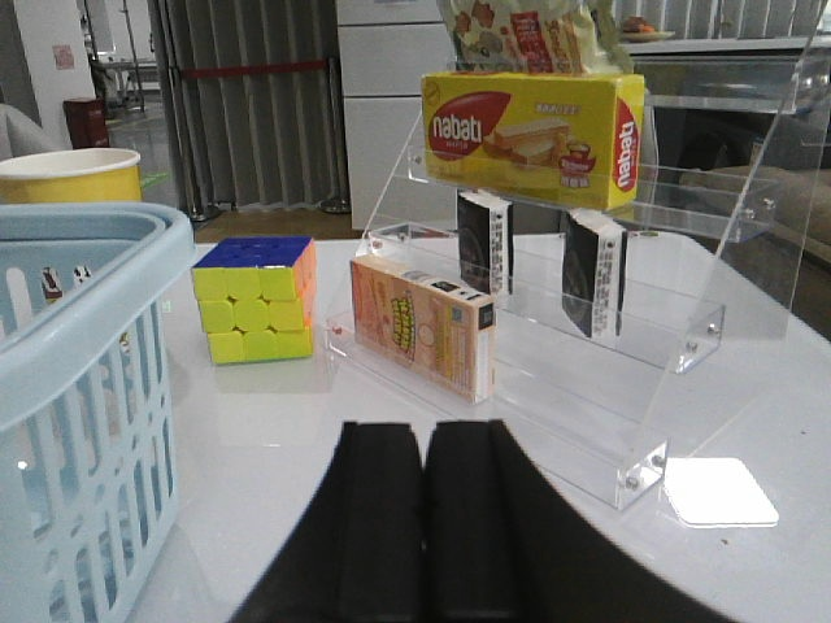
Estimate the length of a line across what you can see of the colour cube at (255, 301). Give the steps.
Real size ≈ 11.7 cm
Edges: (252, 238), (258, 360)
Size in the image = √((258 − 252)² + (360 − 238)²) = 122 px
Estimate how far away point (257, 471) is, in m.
0.432
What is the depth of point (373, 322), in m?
0.566
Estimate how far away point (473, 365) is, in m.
0.481
